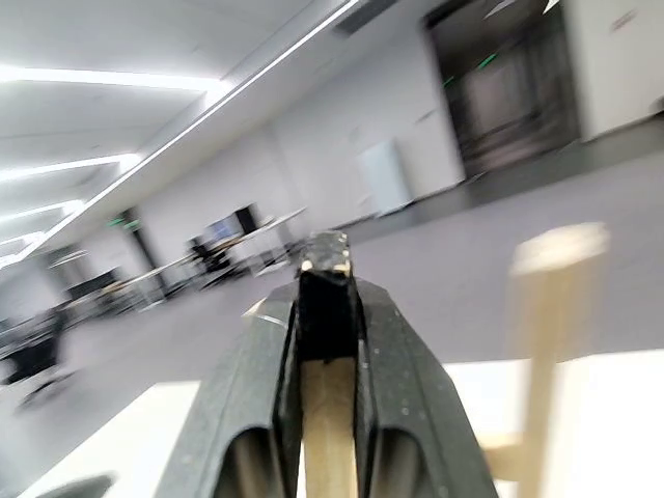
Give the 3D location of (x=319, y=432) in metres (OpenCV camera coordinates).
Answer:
(-0.003, 0.042, 0.080)

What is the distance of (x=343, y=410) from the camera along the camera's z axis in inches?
3.09

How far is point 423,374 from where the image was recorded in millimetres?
60

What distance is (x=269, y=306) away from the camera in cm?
8.0

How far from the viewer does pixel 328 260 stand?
0.074 meters

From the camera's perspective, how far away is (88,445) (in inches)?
25.59

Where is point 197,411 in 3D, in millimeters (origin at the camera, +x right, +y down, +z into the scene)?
(-23, 25, 55)

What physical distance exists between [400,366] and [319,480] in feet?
0.152

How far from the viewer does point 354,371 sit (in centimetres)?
7.6

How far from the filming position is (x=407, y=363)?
6.2 centimetres

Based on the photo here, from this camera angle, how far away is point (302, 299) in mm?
72

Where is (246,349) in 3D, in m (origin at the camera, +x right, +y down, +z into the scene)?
(-0.018, 0.017, 0.067)

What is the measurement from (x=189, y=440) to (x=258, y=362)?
0.056 feet

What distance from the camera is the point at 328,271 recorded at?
71 millimetres

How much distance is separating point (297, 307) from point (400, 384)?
0.033 metres
